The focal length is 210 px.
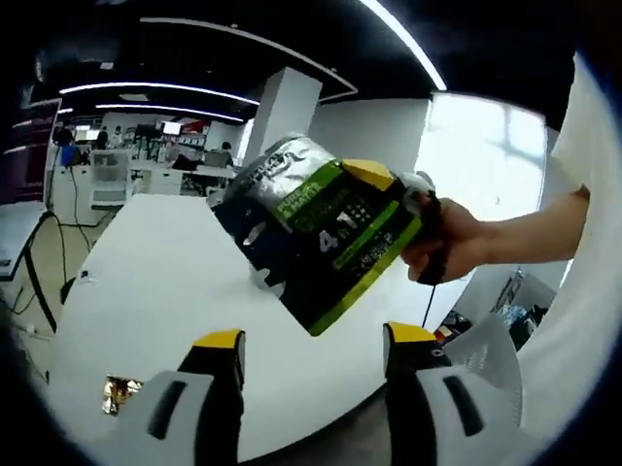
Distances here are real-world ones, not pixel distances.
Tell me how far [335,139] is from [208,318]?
3.671 metres

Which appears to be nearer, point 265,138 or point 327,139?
point 265,138

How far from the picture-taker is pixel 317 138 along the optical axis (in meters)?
3.754

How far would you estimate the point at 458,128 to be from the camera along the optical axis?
1.878 metres

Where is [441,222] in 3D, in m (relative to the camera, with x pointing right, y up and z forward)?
(0.148, 0.012, 0.206)

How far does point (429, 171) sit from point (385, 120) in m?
1.114

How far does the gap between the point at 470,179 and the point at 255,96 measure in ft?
14.943

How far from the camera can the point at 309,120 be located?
2.875m

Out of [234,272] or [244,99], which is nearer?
[234,272]

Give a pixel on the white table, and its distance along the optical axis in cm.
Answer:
(165, 282), 32.8 cm

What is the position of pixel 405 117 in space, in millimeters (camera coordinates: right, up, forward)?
(1336, 1689, 2446)

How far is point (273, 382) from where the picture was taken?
222mm

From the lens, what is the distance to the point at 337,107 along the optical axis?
3438 millimetres

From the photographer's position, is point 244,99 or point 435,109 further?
point 244,99

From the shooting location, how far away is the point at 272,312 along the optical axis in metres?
0.367

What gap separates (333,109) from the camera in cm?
350.2

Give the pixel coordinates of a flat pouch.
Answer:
(321, 233)

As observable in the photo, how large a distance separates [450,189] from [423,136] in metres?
0.834

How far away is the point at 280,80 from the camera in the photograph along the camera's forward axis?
2382 millimetres
